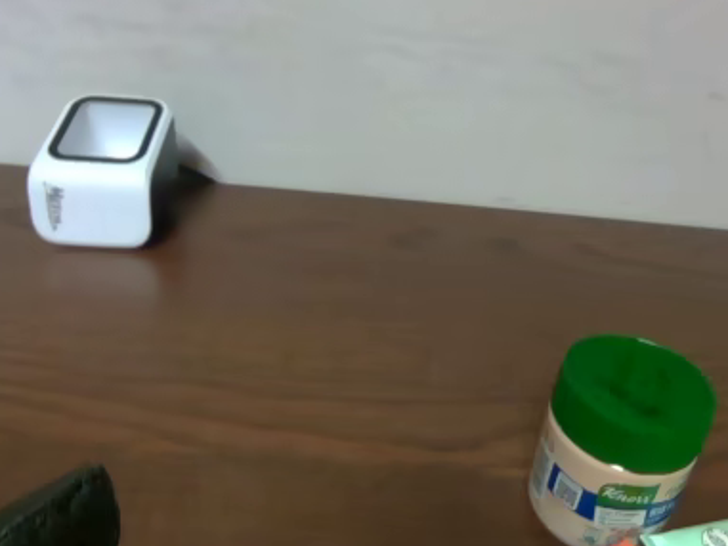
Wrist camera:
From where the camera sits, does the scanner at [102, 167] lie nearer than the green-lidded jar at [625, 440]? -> No.
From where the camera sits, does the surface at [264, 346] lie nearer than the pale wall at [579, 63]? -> Yes.
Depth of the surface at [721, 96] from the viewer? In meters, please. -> 0.551 m.
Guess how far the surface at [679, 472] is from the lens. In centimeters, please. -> 24.0 cm.
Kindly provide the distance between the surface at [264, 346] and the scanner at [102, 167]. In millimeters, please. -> 199 mm.
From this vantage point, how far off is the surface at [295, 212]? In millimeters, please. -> 584 mm.
